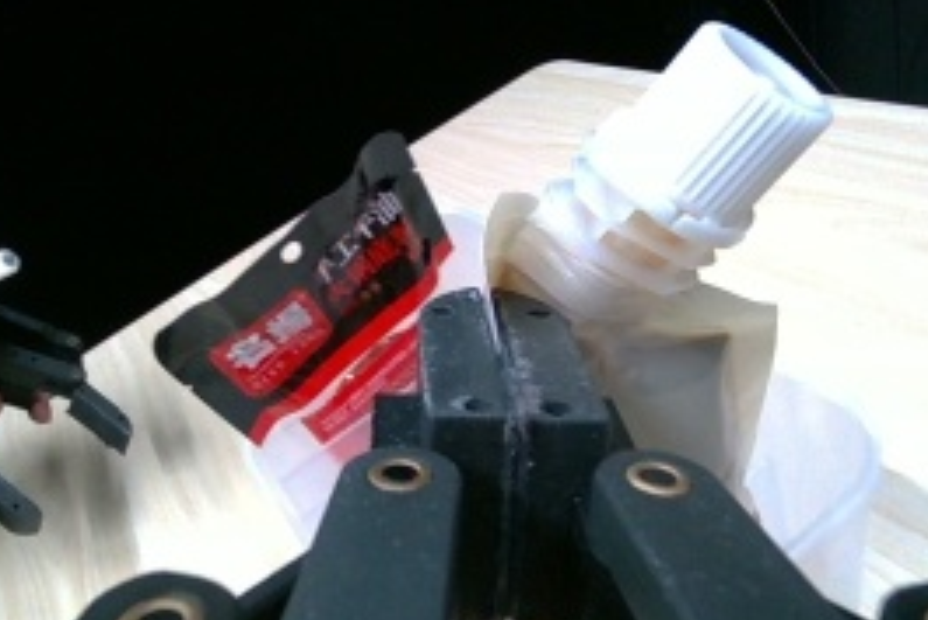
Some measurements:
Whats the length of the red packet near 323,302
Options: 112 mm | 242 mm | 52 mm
112 mm
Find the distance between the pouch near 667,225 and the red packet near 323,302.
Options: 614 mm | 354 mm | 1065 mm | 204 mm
204 mm
